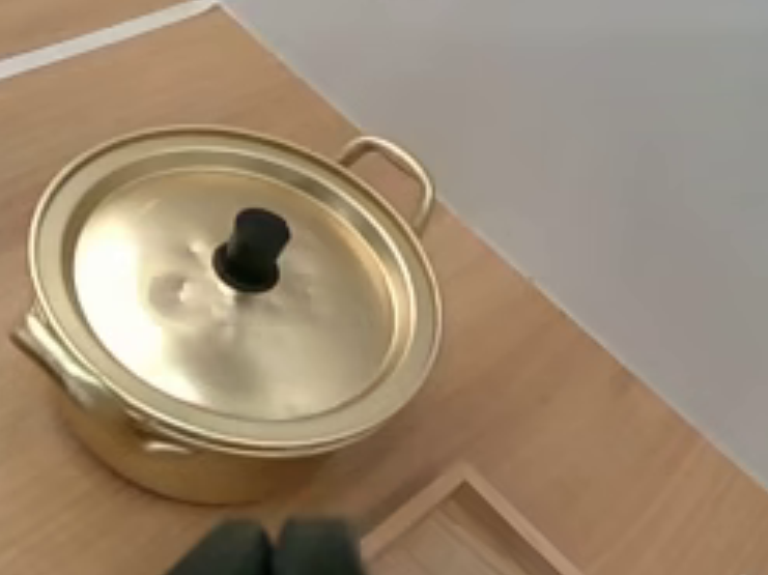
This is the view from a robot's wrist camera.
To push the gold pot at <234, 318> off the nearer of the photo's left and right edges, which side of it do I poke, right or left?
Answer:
Right
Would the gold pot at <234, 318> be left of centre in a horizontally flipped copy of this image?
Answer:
No
